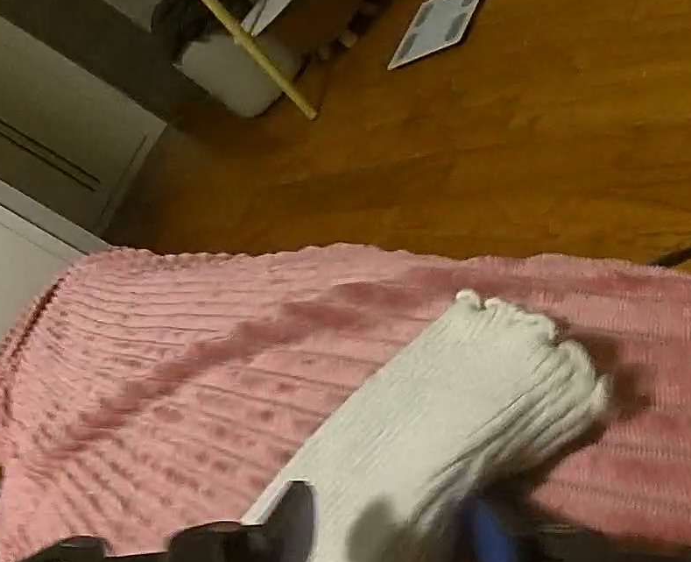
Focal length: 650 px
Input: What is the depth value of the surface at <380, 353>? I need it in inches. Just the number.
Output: 8.7
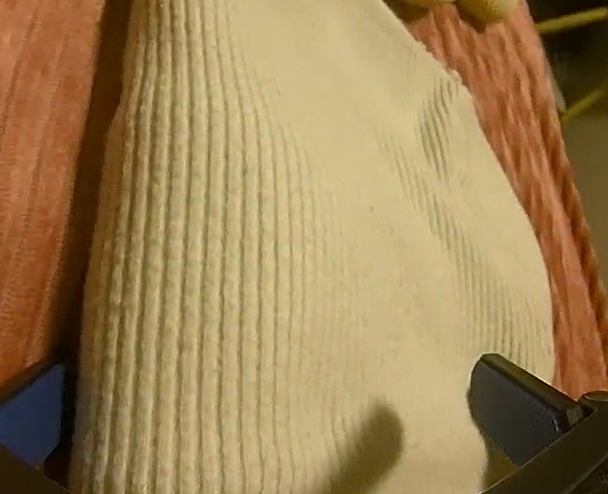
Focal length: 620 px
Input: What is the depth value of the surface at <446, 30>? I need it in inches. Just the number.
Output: 15.5
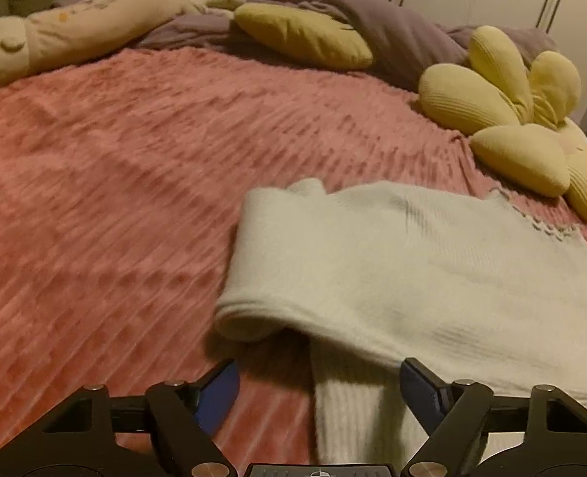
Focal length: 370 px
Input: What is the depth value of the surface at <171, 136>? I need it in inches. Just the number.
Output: 13.4
